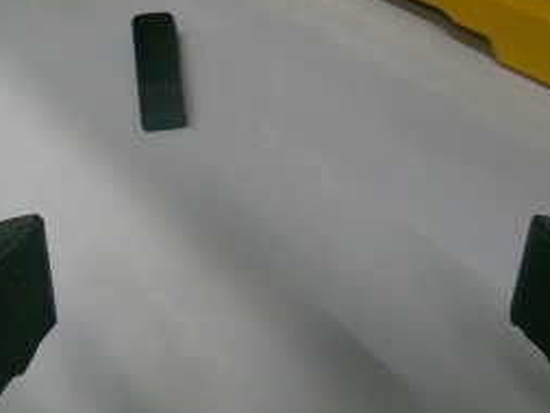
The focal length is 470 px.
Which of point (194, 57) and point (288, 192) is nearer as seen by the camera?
point (288, 192)

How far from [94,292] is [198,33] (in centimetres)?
12.7

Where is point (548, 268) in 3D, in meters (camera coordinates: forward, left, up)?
(0.084, -0.047, -0.011)

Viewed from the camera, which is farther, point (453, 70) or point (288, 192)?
point (453, 70)

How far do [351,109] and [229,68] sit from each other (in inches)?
2.04

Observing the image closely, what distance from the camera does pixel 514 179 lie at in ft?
0.531

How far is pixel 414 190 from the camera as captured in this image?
0.157m

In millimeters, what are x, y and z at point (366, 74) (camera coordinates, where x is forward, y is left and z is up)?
(192, -36, 52)

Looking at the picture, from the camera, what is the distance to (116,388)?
112mm

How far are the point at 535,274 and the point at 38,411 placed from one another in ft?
0.362

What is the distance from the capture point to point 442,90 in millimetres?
188

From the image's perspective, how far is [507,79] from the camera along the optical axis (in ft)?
0.637

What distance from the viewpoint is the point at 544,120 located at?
180 mm

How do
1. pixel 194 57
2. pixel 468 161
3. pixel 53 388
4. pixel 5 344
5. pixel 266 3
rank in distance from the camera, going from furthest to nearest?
pixel 266 3
pixel 194 57
pixel 468 161
pixel 53 388
pixel 5 344

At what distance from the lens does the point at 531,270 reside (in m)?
0.087

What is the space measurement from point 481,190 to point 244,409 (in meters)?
0.103

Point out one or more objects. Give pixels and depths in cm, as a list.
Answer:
- stick (157, 70): 17.2 cm

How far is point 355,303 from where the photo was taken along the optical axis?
0.130 m
